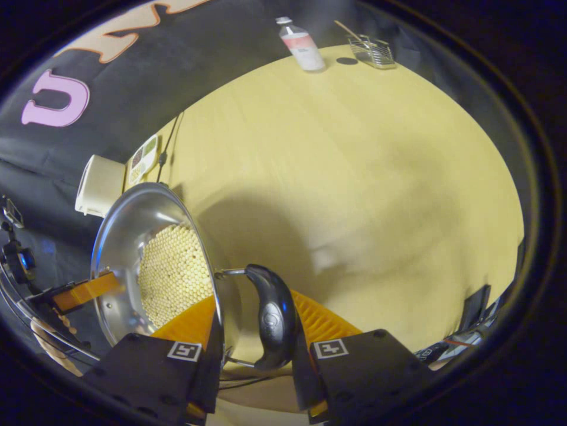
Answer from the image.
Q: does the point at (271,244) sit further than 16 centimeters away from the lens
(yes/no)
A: Yes.
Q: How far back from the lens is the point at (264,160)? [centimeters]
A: Estimated at 29.8 centimeters.
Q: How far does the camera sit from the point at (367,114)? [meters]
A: Around 0.258 meters.
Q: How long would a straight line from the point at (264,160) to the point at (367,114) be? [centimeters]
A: Just about 20.3 centimeters.
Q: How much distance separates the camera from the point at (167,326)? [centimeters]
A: Roughly 7.3 centimeters from the viewpoint.
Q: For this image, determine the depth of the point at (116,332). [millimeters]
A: It's roughly 137 millimeters from the lens.
